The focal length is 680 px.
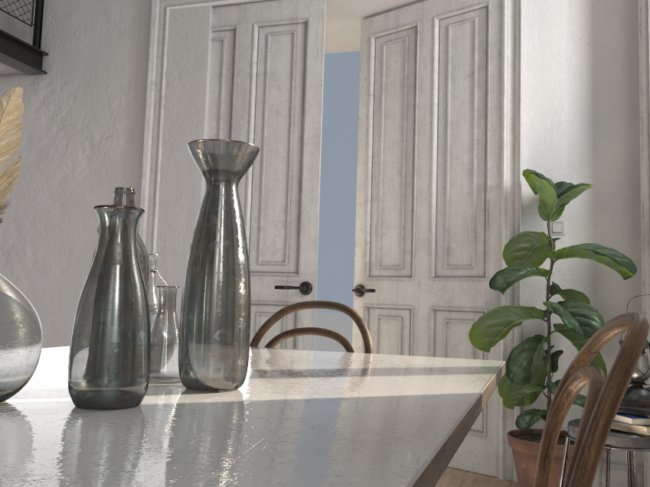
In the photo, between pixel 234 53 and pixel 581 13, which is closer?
pixel 581 13

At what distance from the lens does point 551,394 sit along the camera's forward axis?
3580 mm

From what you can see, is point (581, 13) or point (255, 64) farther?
point (255, 64)

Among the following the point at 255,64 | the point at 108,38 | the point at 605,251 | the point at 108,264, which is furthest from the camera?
the point at 108,38

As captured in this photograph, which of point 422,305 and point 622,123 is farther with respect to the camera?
point 422,305

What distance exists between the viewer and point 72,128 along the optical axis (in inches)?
184

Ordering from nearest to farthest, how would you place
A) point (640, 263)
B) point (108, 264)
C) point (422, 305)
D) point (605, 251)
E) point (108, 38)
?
point (108, 264), point (605, 251), point (640, 263), point (422, 305), point (108, 38)

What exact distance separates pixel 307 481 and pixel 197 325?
1.68 ft

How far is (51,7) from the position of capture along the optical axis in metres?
4.84

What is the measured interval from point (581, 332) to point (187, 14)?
125 inches

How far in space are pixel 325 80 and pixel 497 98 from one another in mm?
40971

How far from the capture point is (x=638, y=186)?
354cm

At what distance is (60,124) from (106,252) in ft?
13.9

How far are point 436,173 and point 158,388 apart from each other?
3.24m

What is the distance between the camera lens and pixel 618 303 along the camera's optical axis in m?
3.52

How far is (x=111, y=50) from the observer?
183 inches

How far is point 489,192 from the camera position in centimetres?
381

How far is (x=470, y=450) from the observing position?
3.76 m

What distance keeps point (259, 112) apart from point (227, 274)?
3.40 m

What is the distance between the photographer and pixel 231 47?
4400mm

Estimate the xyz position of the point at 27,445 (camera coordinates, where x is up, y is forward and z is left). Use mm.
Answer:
(-188, 635, 276)

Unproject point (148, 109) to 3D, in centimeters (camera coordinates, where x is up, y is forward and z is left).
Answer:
(88, 447, 116)

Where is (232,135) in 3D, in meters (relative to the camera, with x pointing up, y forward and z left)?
(0.69, 4.32, 0.59)
